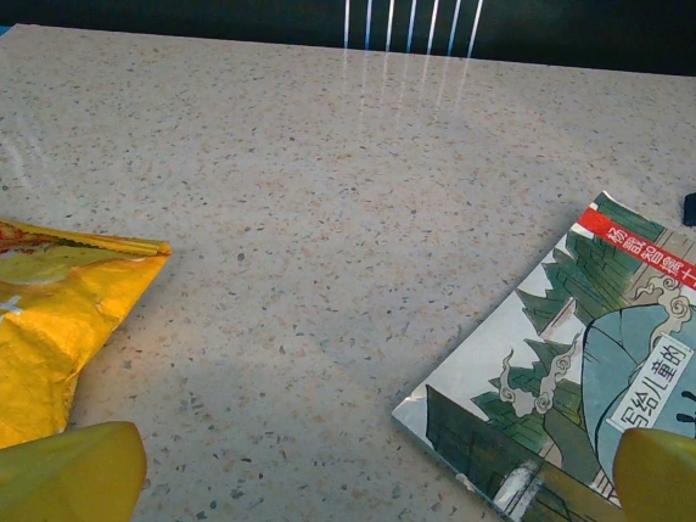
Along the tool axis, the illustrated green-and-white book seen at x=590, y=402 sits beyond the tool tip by 7.6 centimeters.
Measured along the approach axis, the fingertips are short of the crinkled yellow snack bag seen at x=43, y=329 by 6.1 centimeters.
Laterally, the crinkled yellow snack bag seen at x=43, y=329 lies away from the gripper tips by 11.0 centimeters to the left.
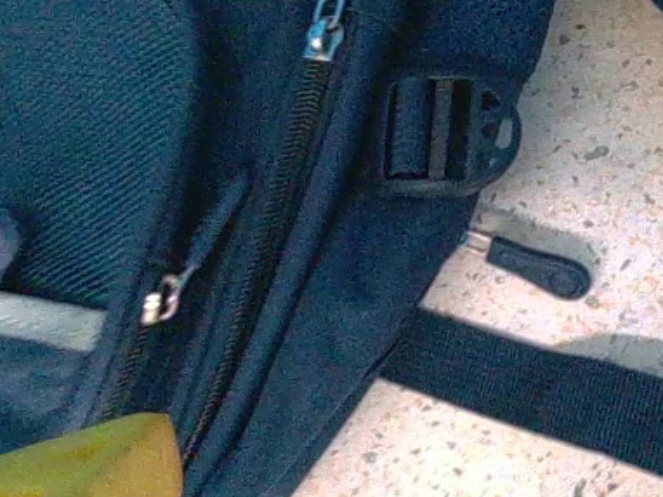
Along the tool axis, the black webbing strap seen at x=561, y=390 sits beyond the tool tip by 7.6 centimeters.
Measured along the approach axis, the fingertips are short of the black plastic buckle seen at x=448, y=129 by 9.2 centimeters.
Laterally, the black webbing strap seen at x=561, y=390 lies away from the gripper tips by 3.6 centimeters to the right.
